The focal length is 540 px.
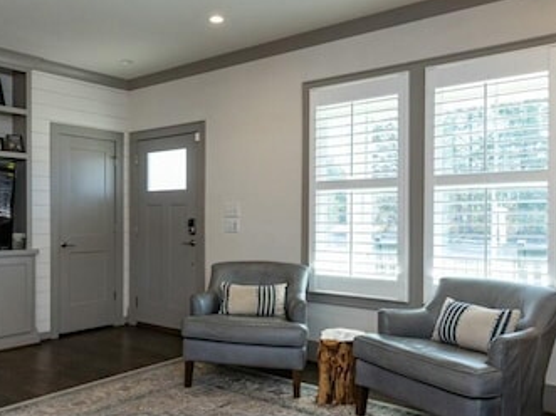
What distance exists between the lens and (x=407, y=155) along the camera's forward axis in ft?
13.7

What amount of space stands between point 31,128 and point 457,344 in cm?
414

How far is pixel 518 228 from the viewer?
147 inches

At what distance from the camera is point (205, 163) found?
5.34m

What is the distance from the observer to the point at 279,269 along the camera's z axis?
4.48 m

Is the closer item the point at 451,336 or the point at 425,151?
the point at 451,336

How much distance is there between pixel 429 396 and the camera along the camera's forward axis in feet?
9.58

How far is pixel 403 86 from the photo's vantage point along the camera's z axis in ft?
13.9

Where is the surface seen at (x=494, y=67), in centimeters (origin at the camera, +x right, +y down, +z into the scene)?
(140, -91, 387)

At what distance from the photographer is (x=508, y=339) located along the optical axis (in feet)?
9.14

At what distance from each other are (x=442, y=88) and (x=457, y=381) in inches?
84.9

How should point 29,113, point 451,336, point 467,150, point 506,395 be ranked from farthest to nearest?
point 29,113, point 467,150, point 451,336, point 506,395

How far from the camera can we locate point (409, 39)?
4.23 m

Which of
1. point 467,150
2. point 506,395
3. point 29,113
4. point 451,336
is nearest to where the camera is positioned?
point 506,395

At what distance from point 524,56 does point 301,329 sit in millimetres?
2280

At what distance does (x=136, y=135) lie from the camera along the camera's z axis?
5.93 m

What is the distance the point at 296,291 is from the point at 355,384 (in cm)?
105

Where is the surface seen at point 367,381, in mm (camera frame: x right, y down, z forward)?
(521, 1048, 3276)

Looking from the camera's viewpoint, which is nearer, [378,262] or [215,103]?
[378,262]

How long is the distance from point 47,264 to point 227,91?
8.05 ft

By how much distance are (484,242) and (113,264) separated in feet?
12.4

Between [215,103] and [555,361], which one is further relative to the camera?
[215,103]

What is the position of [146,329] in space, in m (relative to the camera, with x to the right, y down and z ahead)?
(-1.44, 1.34, 5.71)
